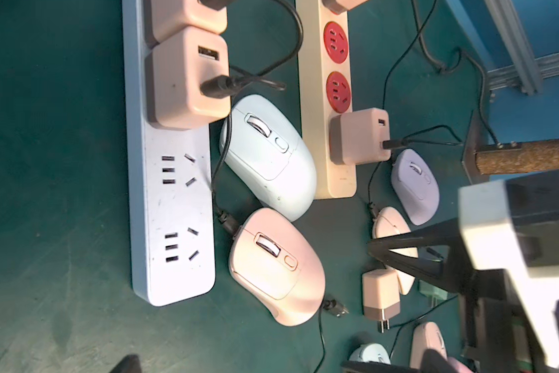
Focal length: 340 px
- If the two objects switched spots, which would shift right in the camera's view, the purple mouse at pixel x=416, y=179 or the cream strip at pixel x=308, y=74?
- The cream strip.
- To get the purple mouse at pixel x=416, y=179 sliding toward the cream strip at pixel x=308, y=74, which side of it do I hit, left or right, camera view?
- Right.
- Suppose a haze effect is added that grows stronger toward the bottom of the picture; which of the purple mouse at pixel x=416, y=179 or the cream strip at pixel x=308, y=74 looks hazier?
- The purple mouse.
